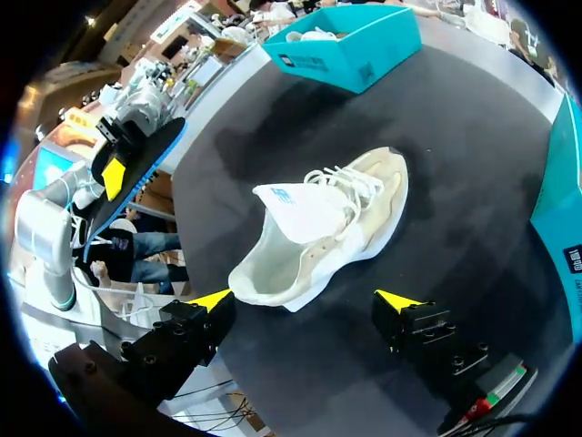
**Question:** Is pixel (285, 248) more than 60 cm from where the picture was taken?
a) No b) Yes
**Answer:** a) No

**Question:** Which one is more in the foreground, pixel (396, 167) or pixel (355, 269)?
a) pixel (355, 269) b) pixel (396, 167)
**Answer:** b) pixel (396, 167)

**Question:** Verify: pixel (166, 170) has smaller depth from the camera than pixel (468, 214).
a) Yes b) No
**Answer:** b) No

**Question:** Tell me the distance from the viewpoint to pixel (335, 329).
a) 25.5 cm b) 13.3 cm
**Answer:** a) 25.5 cm

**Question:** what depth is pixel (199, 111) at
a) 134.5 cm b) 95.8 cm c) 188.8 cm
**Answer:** b) 95.8 cm

